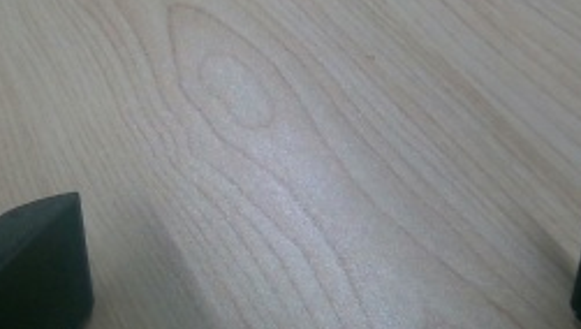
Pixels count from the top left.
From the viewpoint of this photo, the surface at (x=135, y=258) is 0.110 meters away.
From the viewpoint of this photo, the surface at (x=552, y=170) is 0.120 meters away.
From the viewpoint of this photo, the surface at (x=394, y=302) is 0.105 meters away.
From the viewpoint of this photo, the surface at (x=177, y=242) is 0.112 meters away.
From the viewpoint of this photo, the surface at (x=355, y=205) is 0.116 meters away.
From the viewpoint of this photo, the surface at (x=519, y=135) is 0.125 meters away.
